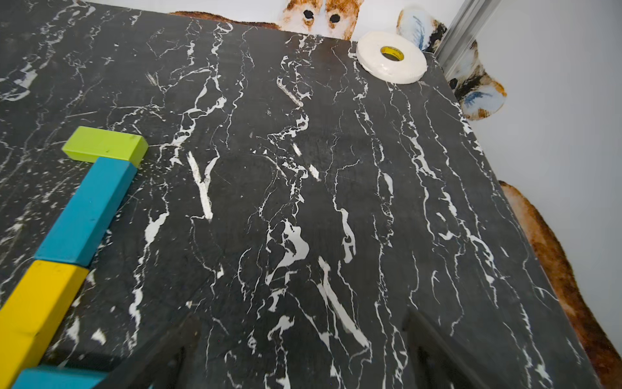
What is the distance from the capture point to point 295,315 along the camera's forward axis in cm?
17.7

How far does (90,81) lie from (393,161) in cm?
38.0

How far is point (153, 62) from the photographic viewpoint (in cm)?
29.3

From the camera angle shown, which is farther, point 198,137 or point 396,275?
point 198,137

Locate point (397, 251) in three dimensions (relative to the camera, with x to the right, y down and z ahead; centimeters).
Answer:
(9.4, 5.0, 21.3)

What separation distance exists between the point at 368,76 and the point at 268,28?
0.20m

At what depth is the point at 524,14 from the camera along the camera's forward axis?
1.002 feet

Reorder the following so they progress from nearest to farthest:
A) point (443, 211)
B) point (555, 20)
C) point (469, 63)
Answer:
1. point (443, 211)
2. point (555, 20)
3. point (469, 63)

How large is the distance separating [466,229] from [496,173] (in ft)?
0.54

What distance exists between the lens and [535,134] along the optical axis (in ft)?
0.94

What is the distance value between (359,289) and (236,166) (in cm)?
16.7

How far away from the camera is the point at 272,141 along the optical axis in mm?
257

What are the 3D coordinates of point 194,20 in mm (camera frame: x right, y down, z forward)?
(-174, -267, 352)

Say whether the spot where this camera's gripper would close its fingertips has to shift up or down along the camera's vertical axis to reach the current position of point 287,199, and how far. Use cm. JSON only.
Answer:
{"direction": "up", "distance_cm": 4.8}

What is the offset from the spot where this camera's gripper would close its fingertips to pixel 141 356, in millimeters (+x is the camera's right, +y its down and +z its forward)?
(-49, -6, -30)

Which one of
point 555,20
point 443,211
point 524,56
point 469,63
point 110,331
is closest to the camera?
point 110,331

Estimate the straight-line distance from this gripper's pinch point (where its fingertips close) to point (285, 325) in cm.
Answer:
9.0

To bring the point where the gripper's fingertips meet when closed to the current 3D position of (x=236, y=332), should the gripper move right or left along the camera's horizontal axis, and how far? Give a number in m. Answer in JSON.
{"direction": "left", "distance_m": 0.050}

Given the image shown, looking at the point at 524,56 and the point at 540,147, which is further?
the point at 524,56

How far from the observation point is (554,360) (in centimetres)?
18.5

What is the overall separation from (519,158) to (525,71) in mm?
111

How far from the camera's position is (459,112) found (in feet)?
1.08

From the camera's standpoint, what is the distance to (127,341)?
15.5 centimetres

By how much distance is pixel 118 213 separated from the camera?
19.5 cm

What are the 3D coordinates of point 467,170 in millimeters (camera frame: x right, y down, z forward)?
(210, -32, 275)

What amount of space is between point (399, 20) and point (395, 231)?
373mm

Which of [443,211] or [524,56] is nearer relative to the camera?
[443,211]
